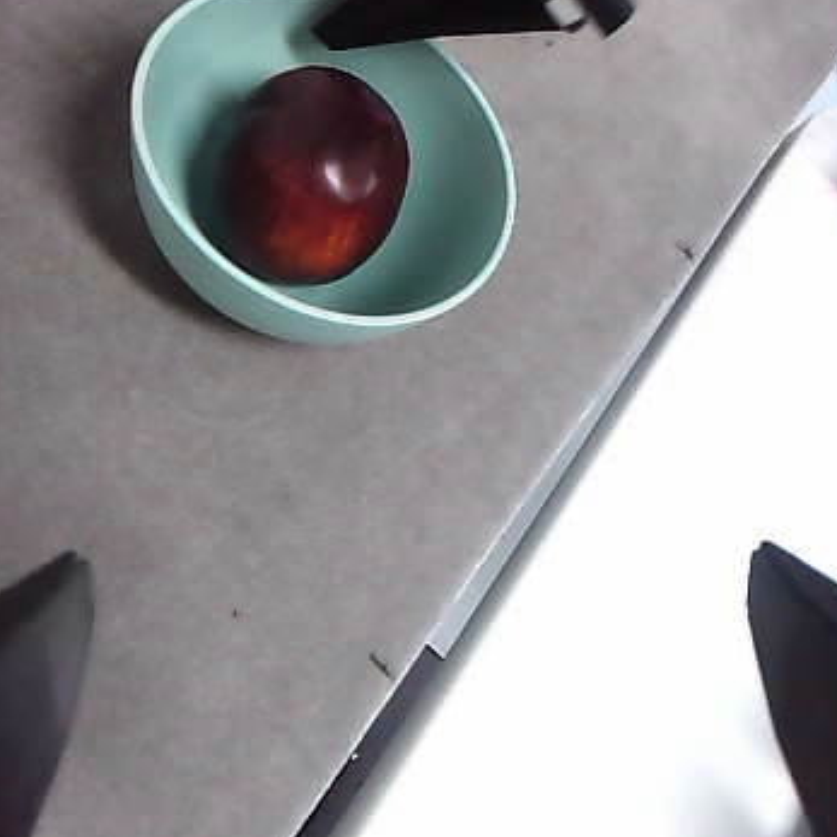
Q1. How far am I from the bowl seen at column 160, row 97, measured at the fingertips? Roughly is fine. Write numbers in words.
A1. Ten inches.

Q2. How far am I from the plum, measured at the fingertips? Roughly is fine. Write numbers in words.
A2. Eight inches.

